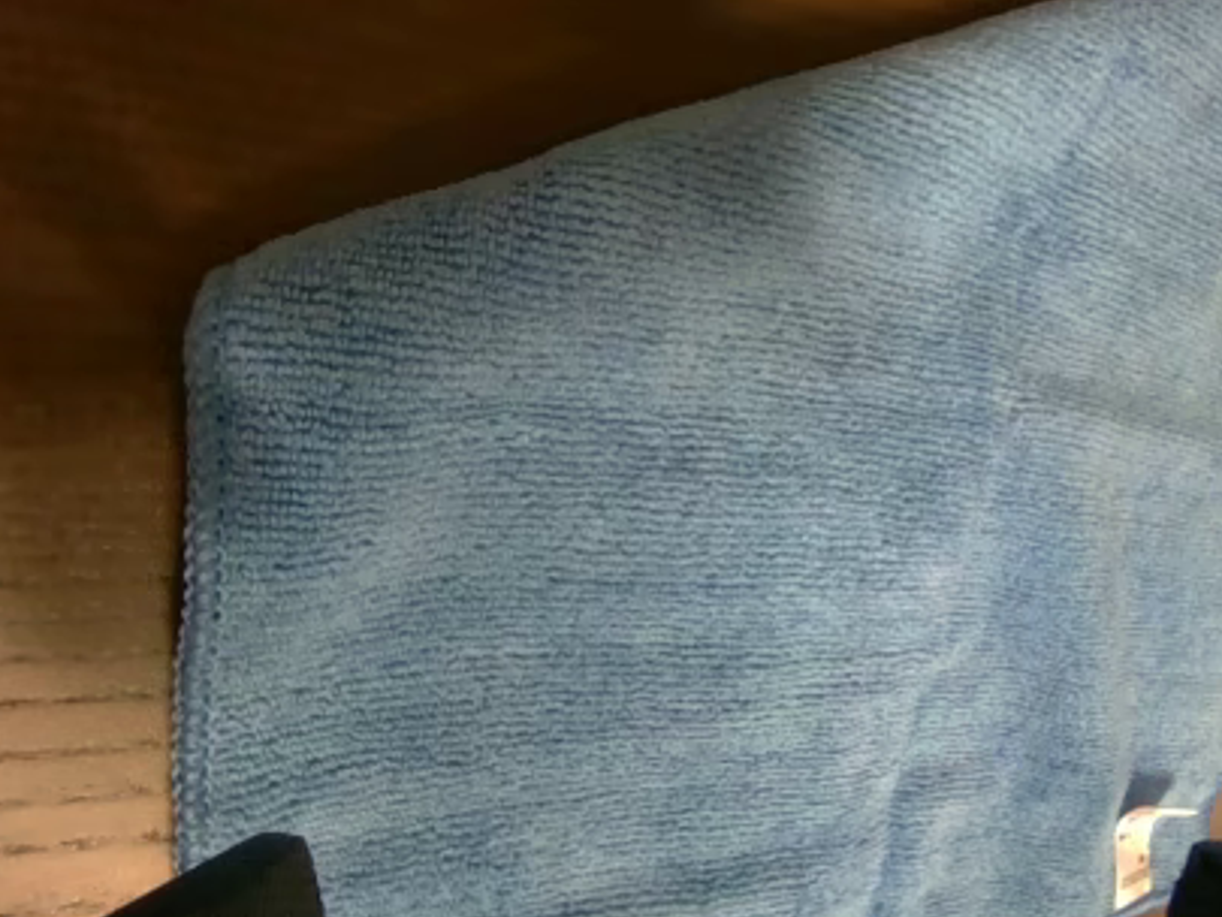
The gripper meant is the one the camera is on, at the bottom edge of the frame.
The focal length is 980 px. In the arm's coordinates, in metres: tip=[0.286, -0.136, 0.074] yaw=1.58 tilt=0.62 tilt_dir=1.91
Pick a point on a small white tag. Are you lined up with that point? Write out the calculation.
Small white tag: at (1139, 821)
Going straight down, the gripper lands at: (446, 631)
Gap right in the image ~ 0.204 m
Gap up in the image ~ -0.101 m
Image right, in the arm's axes = (cos(yaw), sin(yaw)) = (cos(1.58), sin(1.58)) = (-0.009, 1.000)
Image up, in the arm's axes = (-sin(yaw), cos(yaw)) = (-1.000, -0.009)
Move = gap right * image right + gap up * image up = 0.204 * (-0.009, 1.000) + (-0.101) * (-1.000, -0.009) = (0.099, 0.205) m
New position = tip + move = (0.286, -0.136) + (0.099, 0.205) = (0.385, 0.069) m
Distance to move = sqrt(0.099**2 + 0.205**2) = 0.228 m
Lined up (within 0.02 m)? 0.228 >= 0.02, so no
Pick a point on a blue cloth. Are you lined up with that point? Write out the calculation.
Blue cloth: at (749, 435)
Going straight down, the gripper lands at: (446, 631)
Gap right in the image ~ 0.058 m
Gap up in the image ~ 0.028 m
Image right, in the arm's axes = (cos(yaw), sin(yaw)) = (cos(1.58), sin(1.58)) = (-0.009, 1.000)
Image up, in the arm's axes = (-sin(yaw), cos(yaw)) = (-1.000, -0.009)
Move = gap right * image right + gap up * image up = 0.058 * (-0.009, 1.000) + 0.028 * (-1.000, -0.009) = (-0.029, 0.058) m
New position = tip + move = (0.286, -0.136) + (-0.029, 0.058) = (0.257, -0.078) m
Distance to move = sqrt((-0.029)**2 + 0.058**2) = 0.065 m
Lined up (within 0.02 m)? 0.065 >= 0.02, so no
